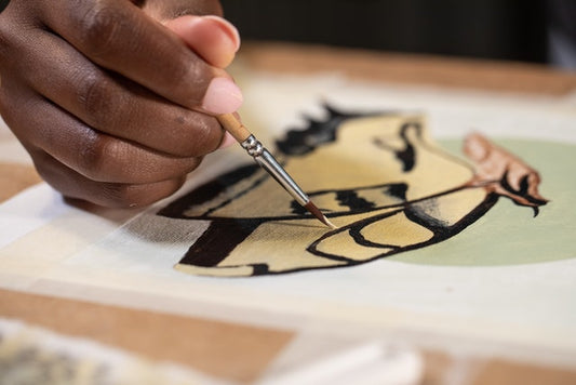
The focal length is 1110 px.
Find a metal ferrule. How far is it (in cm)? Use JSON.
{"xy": [273, 169], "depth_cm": 34.9}
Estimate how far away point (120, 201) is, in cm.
35.8
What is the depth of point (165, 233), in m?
0.358
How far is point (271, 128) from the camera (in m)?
0.482
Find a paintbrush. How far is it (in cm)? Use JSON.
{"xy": [269, 164], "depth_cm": 34.8}
